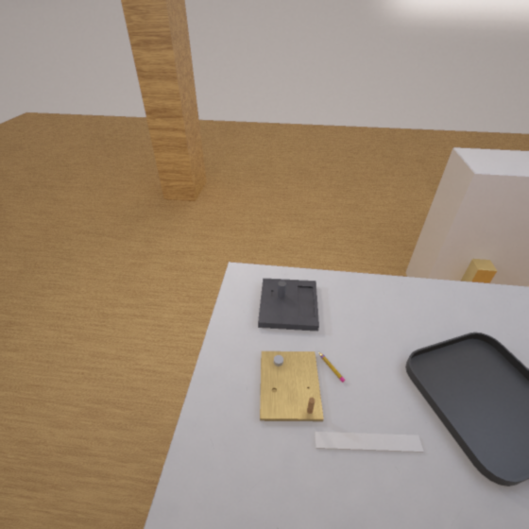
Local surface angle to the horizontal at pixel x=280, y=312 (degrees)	0
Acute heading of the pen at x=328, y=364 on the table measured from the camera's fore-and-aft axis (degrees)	31
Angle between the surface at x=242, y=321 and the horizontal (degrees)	0
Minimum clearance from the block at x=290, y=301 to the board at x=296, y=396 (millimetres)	71
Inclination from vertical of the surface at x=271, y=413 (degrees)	89
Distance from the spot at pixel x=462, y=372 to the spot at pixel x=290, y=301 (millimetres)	444
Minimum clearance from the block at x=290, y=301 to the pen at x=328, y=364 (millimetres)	66
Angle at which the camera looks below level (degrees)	40
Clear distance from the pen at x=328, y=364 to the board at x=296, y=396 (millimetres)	9
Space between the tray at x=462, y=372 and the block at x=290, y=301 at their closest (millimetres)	221
